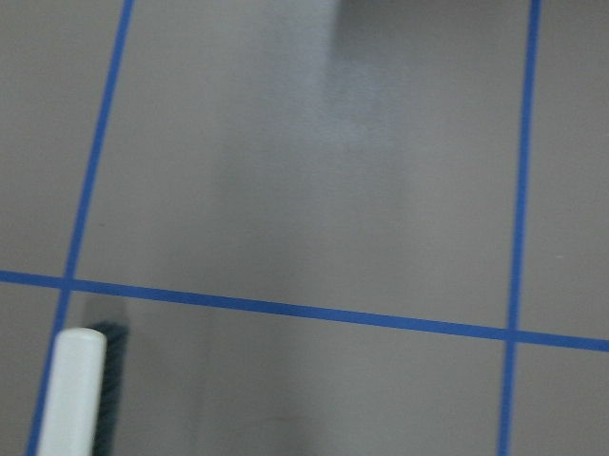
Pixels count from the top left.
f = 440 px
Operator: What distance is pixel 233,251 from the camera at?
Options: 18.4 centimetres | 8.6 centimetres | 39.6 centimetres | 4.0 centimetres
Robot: 39.6 centimetres
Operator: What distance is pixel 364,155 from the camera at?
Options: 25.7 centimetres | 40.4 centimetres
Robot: 40.4 centimetres
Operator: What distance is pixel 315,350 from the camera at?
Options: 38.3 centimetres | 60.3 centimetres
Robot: 38.3 centimetres
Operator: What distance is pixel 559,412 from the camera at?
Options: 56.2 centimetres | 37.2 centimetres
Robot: 37.2 centimetres
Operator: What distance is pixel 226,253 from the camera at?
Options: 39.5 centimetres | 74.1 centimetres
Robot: 39.5 centimetres
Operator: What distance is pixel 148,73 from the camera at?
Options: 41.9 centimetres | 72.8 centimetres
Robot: 41.9 centimetres
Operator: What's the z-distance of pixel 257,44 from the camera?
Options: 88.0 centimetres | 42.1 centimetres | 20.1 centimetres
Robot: 42.1 centimetres
